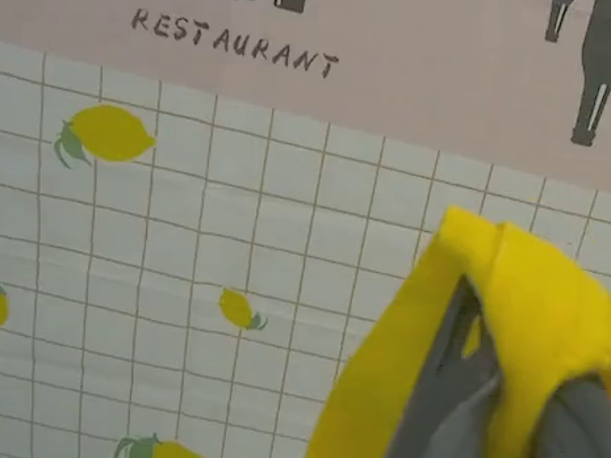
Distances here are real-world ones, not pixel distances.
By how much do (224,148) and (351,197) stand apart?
117 millimetres

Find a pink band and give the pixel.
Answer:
[434,19]

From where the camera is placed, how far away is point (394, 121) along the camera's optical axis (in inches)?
21.88

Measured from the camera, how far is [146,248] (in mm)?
649

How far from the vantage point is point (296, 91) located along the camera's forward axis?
0.57 meters

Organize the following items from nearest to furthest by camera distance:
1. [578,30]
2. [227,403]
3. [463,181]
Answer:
[578,30], [463,181], [227,403]

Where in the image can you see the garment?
(552, 307)

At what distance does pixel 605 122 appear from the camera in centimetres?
51.0

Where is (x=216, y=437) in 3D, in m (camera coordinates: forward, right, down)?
(0.699, -0.087, 0.213)

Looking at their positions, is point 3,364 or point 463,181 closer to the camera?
point 463,181

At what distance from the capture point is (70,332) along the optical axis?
0.70 m

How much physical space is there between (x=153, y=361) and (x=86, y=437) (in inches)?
4.86

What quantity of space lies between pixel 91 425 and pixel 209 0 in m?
0.44

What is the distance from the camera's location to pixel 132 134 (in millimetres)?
617

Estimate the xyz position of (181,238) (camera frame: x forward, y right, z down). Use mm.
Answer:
(637, -108, 8)

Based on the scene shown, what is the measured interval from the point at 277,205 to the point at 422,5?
0.22 metres

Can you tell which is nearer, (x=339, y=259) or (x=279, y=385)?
(x=339, y=259)

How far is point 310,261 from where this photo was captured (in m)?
0.61

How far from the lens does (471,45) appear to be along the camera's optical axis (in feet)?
1.71
